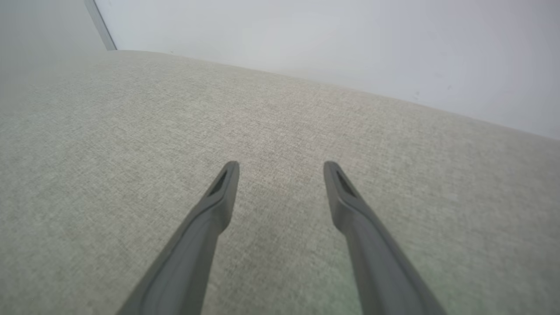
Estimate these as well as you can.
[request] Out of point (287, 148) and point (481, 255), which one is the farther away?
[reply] point (287, 148)
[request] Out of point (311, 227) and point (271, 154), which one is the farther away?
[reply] point (271, 154)
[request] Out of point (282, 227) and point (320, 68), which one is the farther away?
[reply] point (320, 68)
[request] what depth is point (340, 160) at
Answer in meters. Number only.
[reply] 0.142
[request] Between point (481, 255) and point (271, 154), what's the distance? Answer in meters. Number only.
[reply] 0.122
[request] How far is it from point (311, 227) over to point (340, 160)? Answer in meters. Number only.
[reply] 0.054
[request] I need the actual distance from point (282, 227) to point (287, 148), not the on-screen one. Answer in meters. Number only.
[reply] 0.062
